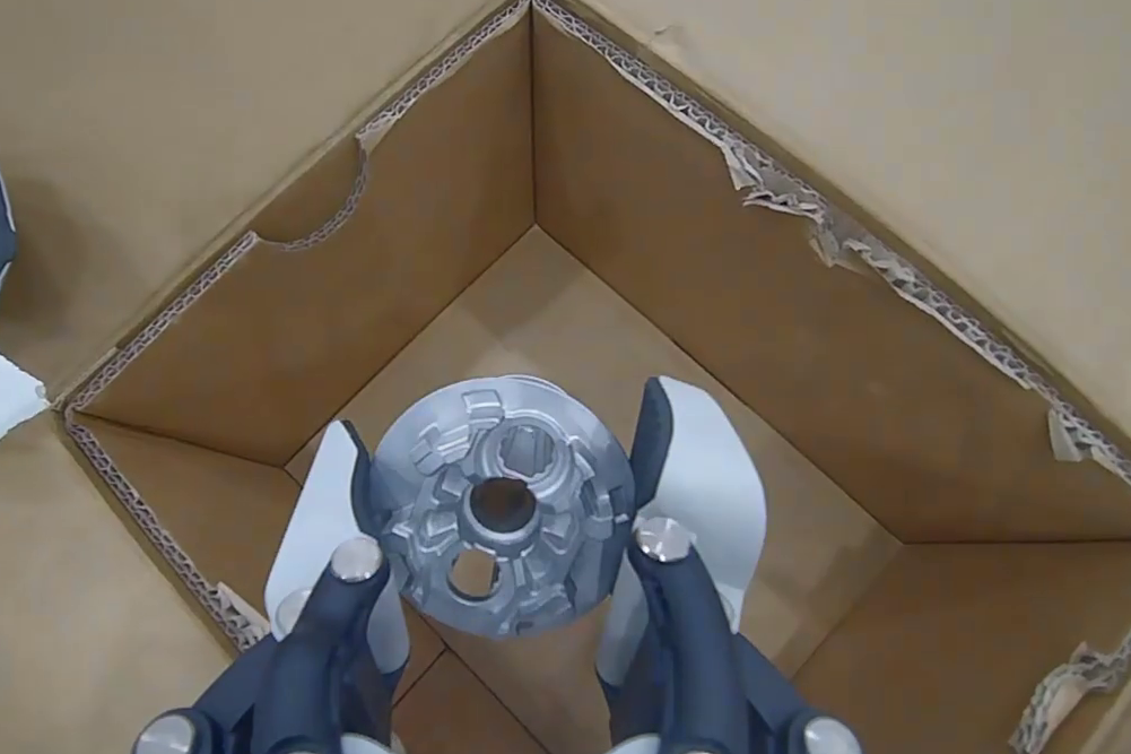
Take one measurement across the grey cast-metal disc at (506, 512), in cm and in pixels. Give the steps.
True size ~ 5.3 cm
Edge pixels: (478, 379), (533, 632)
Size in the image = sqrt((533 - 478)**2 + (632 - 379)**2) = 259 px
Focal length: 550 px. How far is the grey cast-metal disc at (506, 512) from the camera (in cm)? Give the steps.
Distance from the camera = focal length * true size / size in the image = 550 * 5.3 / 259 = 11.3 cm
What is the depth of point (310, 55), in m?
0.187
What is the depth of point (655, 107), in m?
0.203
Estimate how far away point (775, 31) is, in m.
0.182
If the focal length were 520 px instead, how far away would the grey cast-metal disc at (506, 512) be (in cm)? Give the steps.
Distance from the camera = focal length * true size / size in the image = 520 * 5.3 / 259 = 10.6 cm
